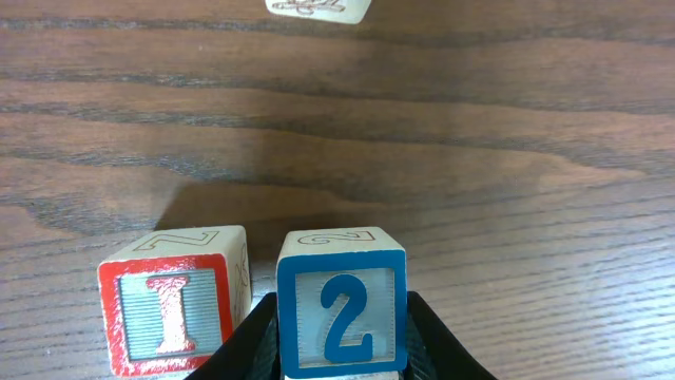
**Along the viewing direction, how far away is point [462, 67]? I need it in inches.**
~4.5 inches

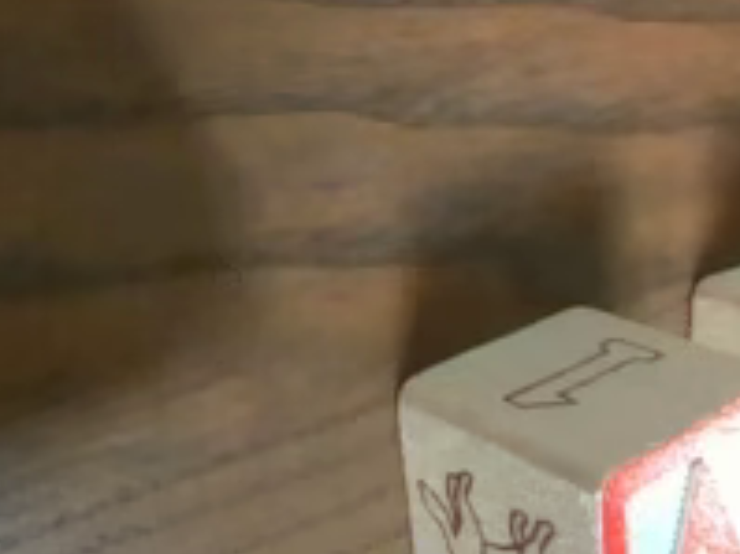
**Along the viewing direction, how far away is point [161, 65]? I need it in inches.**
~4.3 inches

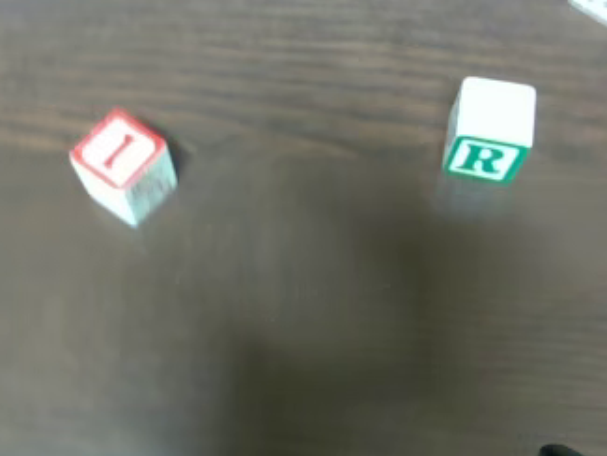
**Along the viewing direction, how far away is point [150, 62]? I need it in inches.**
~12.0 inches

